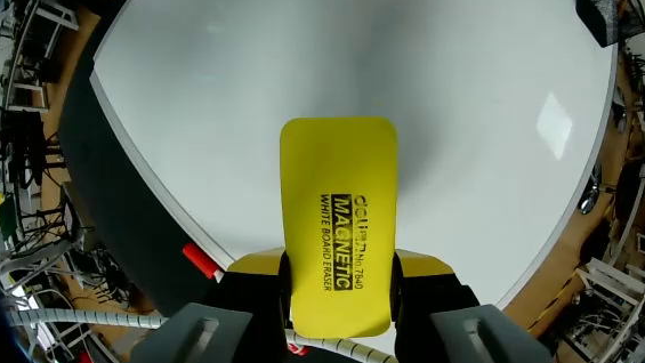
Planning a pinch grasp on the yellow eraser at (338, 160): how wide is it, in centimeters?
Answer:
4.3 cm
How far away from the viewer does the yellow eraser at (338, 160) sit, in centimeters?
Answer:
9.1 cm
